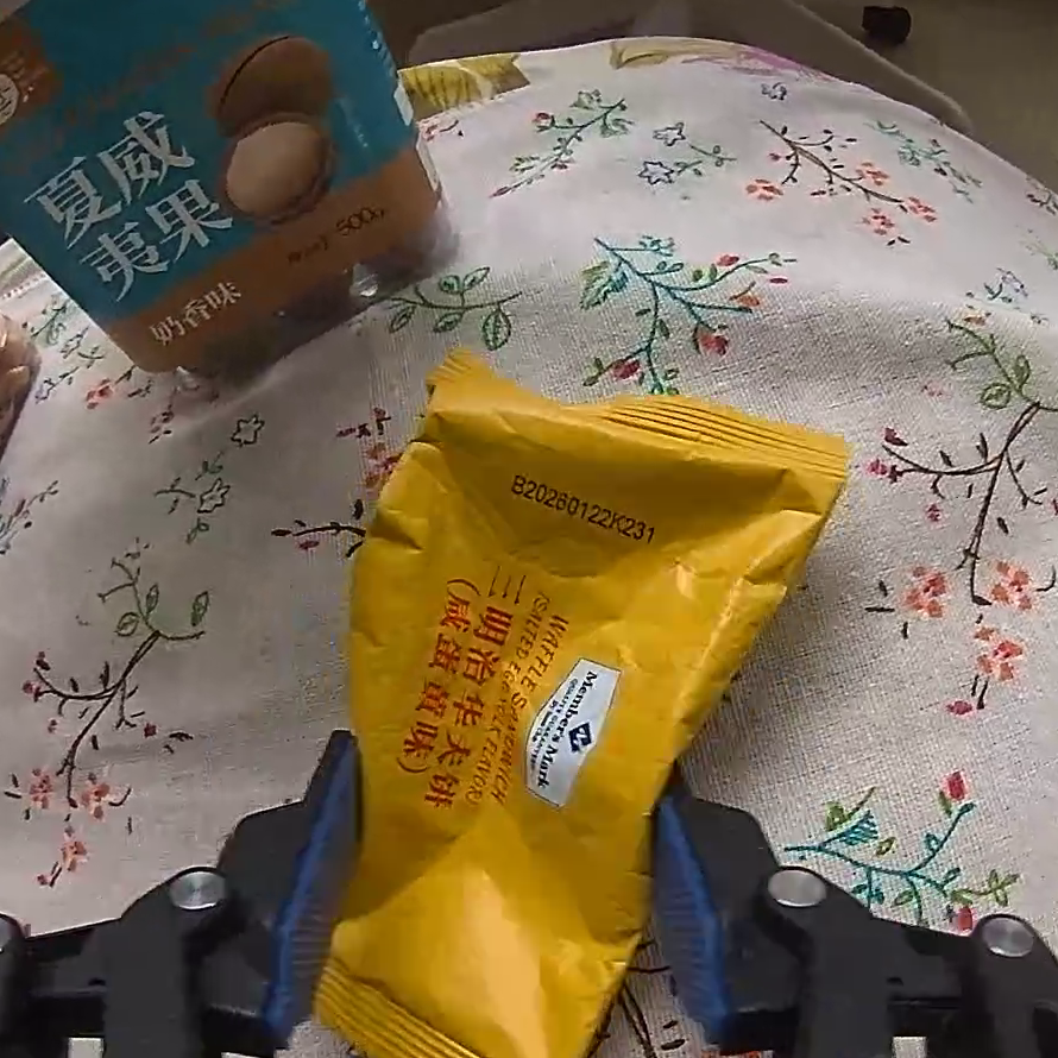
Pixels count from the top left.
For my lab report, what is the width of the yellow snack wrapper near column 571, row 581 in inches? Number only.
2.1
From where this photo was taken, how far away is the yellow snack wrapper near column 571, row 581 in inches? Number only.
4.6
